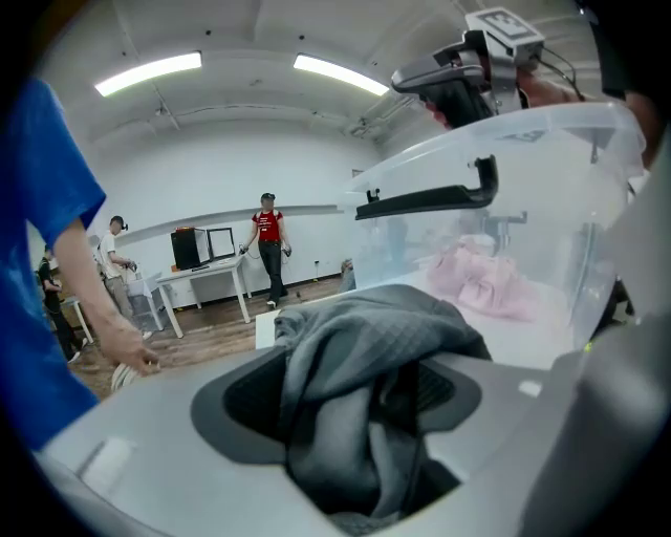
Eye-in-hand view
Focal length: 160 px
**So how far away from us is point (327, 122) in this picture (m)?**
~2.341 m

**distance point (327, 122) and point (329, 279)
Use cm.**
~308.4 cm

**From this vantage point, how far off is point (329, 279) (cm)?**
~314.0 cm

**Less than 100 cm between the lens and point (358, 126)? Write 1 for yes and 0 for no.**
0

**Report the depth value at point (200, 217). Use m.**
~1.948 m

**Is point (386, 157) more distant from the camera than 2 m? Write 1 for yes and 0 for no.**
1

